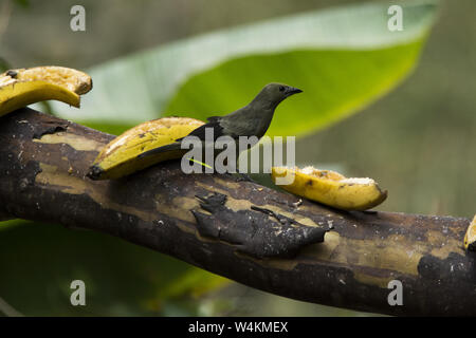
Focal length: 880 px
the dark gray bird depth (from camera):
852 millimeters
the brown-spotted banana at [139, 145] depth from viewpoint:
831 millimeters
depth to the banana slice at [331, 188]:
835 millimeters
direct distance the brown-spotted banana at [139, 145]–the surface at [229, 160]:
94 millimeters
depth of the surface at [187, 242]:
822 millimeters
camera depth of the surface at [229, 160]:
869 millimeters
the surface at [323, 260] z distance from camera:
799 millimeters
